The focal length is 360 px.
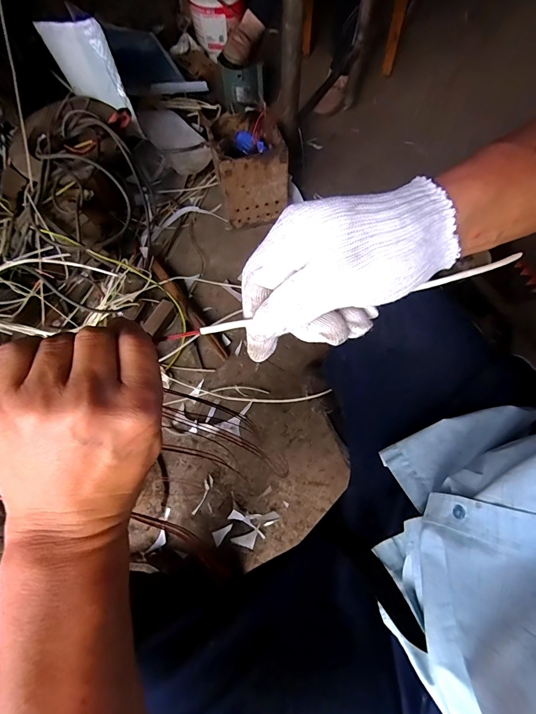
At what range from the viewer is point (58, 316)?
98.2cm

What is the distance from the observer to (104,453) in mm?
184

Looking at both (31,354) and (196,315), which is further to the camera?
(196,315)

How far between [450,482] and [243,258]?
88.0cm

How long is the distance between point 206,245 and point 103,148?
1.179 feet

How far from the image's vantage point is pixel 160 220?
46.69 inches

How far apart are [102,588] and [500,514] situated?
0.930 ft

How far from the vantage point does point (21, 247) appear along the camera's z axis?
3.438 feet

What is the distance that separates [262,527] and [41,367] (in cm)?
72.7

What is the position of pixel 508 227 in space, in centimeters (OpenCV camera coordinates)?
(15.2, -8.2, 22.5)

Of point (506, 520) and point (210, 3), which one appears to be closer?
point (506, 520)

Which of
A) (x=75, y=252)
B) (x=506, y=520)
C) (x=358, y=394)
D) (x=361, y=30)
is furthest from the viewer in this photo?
(x=361, y=30)

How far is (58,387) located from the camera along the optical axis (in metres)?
0.179

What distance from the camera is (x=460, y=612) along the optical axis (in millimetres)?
288

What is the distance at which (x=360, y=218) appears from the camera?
0.189m

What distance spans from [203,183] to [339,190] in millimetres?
453

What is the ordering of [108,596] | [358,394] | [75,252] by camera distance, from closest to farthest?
[108,596], [358,394], [75,252]

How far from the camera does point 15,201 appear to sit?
110.1 centimetres

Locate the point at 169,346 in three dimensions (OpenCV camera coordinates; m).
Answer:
(-0.269, -0.029, 0.969)

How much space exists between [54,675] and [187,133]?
4.431 feet

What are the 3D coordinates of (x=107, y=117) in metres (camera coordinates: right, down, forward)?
(-0.450, -0.672, 1.000)

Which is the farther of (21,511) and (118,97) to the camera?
(118,97)

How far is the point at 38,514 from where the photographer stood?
187 mm
